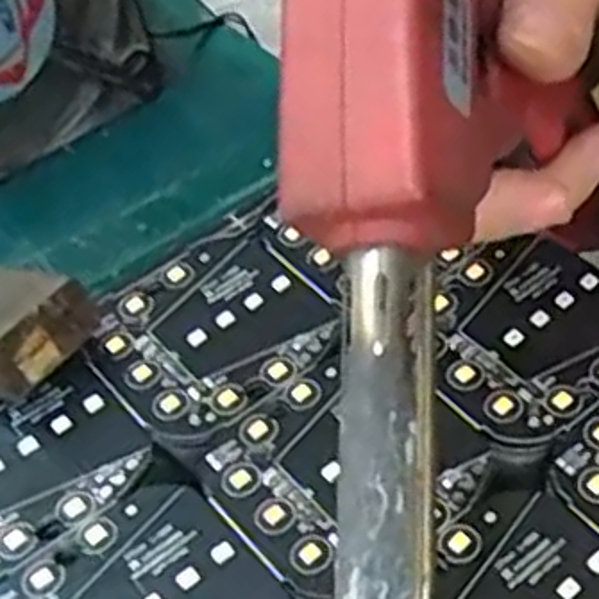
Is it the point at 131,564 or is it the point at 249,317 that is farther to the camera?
the point at 249,317

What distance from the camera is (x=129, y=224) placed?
0.381 metres

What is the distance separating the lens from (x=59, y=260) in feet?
1.222

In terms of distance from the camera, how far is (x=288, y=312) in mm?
264

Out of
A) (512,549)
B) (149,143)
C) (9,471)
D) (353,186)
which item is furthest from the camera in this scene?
(149,143)

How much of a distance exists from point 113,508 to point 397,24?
0.121 meters

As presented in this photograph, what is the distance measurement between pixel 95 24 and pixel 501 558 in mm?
279

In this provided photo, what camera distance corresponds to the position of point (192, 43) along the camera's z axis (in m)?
0.446

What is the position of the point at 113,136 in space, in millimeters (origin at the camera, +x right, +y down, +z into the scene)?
(-70, -61, 418)

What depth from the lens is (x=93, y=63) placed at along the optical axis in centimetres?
40.7

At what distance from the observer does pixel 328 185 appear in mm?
170

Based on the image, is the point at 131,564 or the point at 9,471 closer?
the point at 131,564

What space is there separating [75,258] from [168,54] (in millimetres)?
111

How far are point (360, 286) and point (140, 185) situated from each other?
234mm

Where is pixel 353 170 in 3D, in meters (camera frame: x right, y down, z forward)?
(0.009, -0.020, 0.169)

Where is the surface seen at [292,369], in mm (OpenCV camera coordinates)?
(-1, 17, 250)

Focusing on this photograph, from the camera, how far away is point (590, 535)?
206 millimetres

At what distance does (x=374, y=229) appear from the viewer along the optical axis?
170mm

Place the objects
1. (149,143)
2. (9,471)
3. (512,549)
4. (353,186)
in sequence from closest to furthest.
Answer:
1. (353,186)
2. (512,549)
3. (9,471)
4. (149,143)

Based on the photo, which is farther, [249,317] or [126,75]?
[126,75]

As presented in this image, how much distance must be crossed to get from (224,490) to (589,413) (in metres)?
0.082

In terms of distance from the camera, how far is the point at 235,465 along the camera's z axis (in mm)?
233

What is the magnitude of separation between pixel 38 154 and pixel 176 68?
68 millimetres
